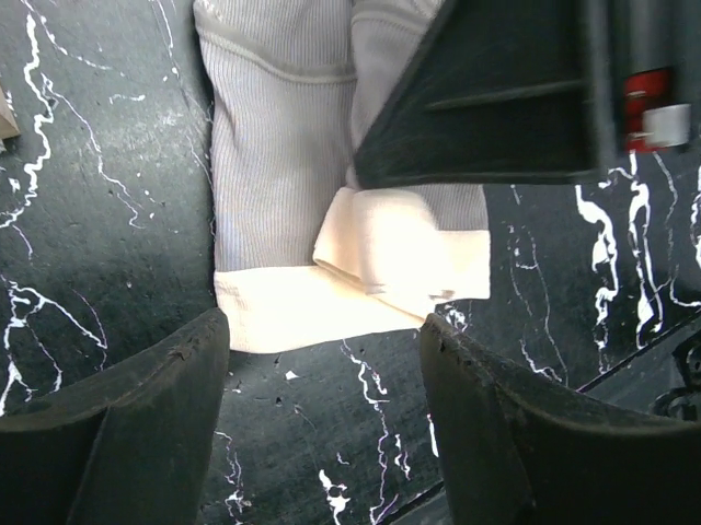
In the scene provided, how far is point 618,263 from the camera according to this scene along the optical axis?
12.34 inches

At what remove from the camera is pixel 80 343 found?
0.181 metres

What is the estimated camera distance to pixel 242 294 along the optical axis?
0.196 metres

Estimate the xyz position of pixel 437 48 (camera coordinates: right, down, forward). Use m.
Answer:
(0.024, -0.060, 0.133)

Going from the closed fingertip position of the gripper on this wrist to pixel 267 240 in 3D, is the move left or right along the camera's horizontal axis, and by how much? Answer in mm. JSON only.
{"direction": "left", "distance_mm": 27}

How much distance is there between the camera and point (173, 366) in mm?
97

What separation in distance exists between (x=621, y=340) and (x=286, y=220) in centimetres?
24.6

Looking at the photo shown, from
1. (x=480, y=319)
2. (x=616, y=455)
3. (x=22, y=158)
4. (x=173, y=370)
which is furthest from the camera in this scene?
(x=480, y=319)

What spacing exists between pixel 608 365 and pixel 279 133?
26.2 centimetres

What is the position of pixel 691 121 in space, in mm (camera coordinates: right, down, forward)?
(77, -32, 110)

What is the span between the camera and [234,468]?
212 mm

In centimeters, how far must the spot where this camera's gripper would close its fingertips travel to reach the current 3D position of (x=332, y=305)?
6.8

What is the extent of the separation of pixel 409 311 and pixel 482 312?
6.0 cm

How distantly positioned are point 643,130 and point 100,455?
134 mm

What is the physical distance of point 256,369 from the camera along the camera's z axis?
0.213 m

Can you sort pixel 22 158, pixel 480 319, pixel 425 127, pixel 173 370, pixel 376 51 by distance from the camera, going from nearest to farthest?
pixel 173 370 < pixel 425 127 < pixel 22 158 < pixel 376 51 < pixel 480 319

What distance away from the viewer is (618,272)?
314 millimetres

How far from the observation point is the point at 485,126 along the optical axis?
0.447 ft

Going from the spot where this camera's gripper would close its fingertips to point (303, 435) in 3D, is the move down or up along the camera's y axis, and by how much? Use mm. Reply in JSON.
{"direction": "down", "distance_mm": 64}

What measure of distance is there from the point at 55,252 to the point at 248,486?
0.434 ft

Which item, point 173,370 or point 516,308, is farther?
point 516,308

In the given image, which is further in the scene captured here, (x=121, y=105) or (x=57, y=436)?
(x=121, y=105)

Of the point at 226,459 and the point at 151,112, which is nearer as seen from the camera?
the point at 151,112

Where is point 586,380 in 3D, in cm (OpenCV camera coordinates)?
(15.2, 7.6, 30.9)

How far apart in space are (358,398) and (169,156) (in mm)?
144

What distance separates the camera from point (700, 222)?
348 mm

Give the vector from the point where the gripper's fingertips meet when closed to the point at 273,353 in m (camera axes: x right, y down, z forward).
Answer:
(-0.027, 0.023, 0.067)
